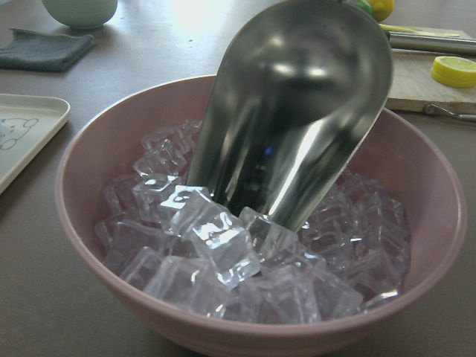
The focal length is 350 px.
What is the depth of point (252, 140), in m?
0.19
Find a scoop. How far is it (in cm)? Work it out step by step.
Position in the image: (300, 92)
Opposite edges: (221, 63), (355, 149)
Size in pixels = √((355 - 221)² + (149 - 63)²) = 159 px
True size ≈ 8.8 cm
Distance = focal length · true size / size in pixels = 350 · 8.8 / 159 = 19.4 cm
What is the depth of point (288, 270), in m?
0.16
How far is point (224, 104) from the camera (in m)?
0.19
